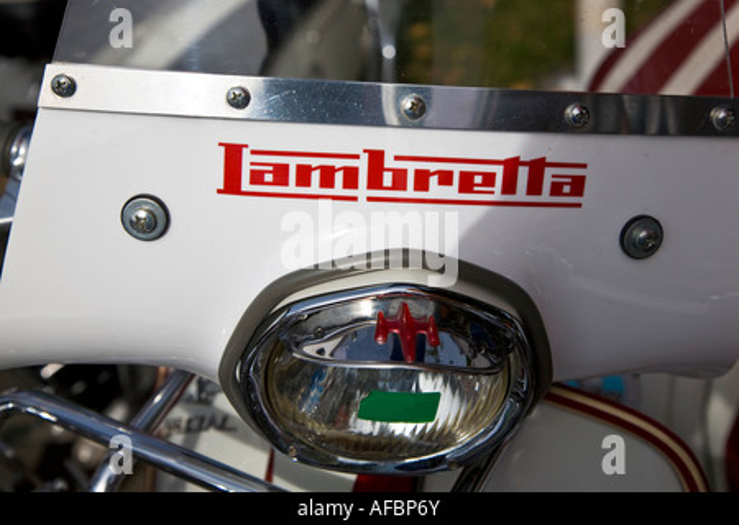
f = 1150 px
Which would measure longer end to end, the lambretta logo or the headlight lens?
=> the lambretta logo
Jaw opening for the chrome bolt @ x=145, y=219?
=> 2.7 centimetres
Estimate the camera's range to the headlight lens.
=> 65.0 centimetres
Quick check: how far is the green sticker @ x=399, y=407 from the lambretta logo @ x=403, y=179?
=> 13.0 centimetres
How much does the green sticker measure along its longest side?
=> 4.4 centimetres
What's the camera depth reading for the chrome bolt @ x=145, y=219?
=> 65.9 centimetres
